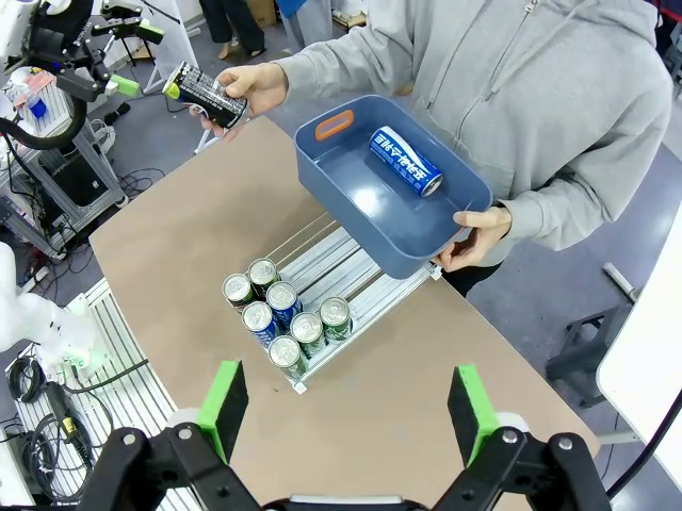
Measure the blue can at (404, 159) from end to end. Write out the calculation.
Physical span ~ 13.8 cm
Opposite edges: (375, 132), (435, 188)
Span in pixels = sqrt((435 - 375)**2 + (188 - 132)**2) = 82 px
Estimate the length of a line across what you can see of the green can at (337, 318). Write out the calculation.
Physical span ~ 4.5 cm
Opposite edges: (322, 322), (349, 316)
Span in pixels = sqrt((349 - 322)**2 + (322 - 316)**2) = 28 px
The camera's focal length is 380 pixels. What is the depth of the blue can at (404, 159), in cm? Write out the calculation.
Depth = focal length * physical span / span in pixels = 380 * 13.8 / 82 = 64.0 cm
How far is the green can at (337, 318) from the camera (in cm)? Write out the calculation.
Depth = focal length * physical span / span in pixels = 380 * 4.5 / 28 = 61.1 cm
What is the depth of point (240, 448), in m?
0.657
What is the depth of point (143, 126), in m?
2.248
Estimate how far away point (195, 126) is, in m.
2.205
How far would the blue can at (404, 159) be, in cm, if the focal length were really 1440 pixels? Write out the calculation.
Depth = focal length * physical span / span in pixels = 1440 * 13.8 / 82 = 242.3 cm
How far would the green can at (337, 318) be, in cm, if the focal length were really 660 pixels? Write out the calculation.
Depth = focal length * physical span / span in pixels = 660 * 4.5 / 28 = 106.1 cm
